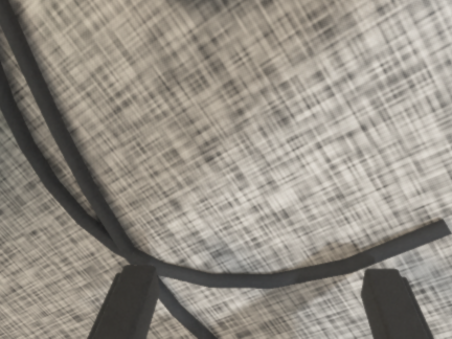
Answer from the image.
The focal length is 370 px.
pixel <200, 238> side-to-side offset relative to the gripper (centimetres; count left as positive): +2.1
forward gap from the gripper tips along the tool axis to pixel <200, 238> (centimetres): 2.4
